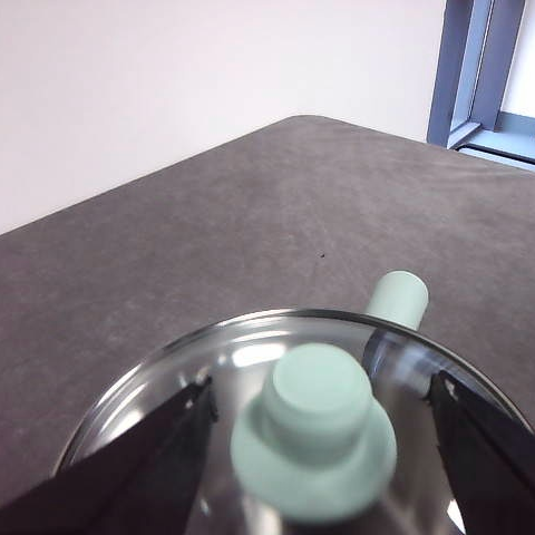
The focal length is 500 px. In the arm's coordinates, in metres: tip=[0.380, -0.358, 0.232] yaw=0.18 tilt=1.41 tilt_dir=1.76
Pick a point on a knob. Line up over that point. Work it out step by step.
Knob: pixel (315, 428)
Spot straight below the gripper: (329, 498)
Gap right in the picture: about -0.004 m
Gap up in the picture: about 0.008 m
Picture right, in the arm's axes = (cos(yaw), sin(yaw)) = (cos(0.18), sin(0.18)) = (0.984, 0.179)
Picture up, in the arm's axes = (-sin(yaw), cos(yaw)) = (-0.179, 0.984)
Move = gap right * picture right + gap up * picture up = -0.004 * (0.984, 0.179) + 0.008 * (-0.179, 0.984) = (-0.005, 0.007) m
Target = tip + move = (0.380, -0.358) + (-0.005, 0.007) = (0.375, -0.351) m
Length of the move = sqrt((-0.005)^2 + 0.007^2) = 0.009 m
Lined up before moving (within 0.02 m)? 0.009 < 0.02, so yes
